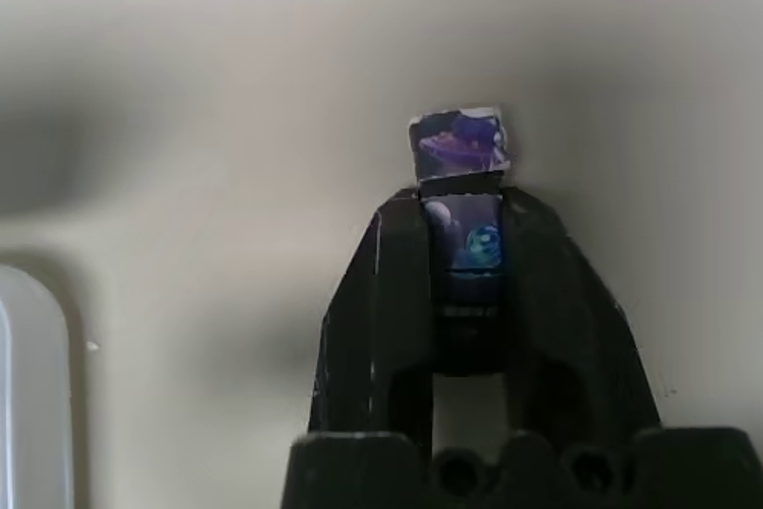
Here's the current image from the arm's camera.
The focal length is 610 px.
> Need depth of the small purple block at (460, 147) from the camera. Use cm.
Approx. 10.7 cm
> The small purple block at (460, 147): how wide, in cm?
Approx. 1.7 cm
